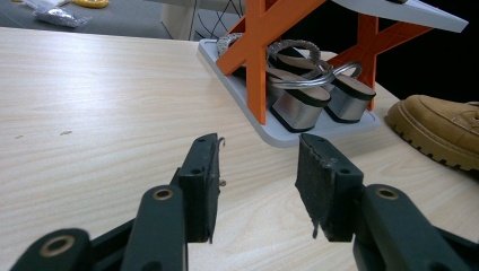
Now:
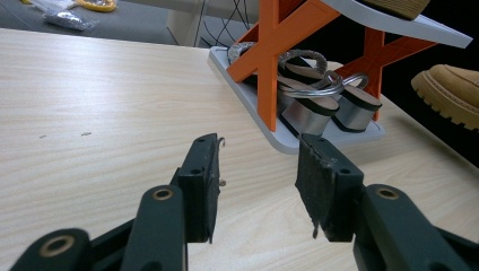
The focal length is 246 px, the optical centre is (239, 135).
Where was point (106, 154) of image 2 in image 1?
[87, 153]
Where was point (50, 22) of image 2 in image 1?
[41, 19]
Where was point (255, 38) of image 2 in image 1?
[244, 29]
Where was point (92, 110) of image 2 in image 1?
[73, 107]
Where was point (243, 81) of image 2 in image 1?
[232, 74]
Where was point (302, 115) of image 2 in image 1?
[293, 107]
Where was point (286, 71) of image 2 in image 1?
[277, 62]
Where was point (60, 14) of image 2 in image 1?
[51, 11]
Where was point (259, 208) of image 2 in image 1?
[247, 204]
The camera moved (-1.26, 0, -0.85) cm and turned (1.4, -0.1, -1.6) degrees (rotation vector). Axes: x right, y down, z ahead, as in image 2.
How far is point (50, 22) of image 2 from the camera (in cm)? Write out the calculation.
Match in image 1: (41, 19)
Lens distortion: small
Corrected for the turn = (41, 19) rotated by (-1.4, 0.1, 1.6) degrees = (47, 21)
Parallax in x = 47 - 50 = -3 px, too small to triangulate
Estimated depth ≈ 153.5 cm
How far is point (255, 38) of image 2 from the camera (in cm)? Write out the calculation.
Match in image 1: (244, 29)
Lens distortion: small
Corrected for the turn = (244, 29) rotated by (-1.4, 0.1, 1.6) degrees = (247, 36)
Parallax in x = 247 - 255 = -8 px, too small to triangulate
Estimated depth ≈ 45.4 cm
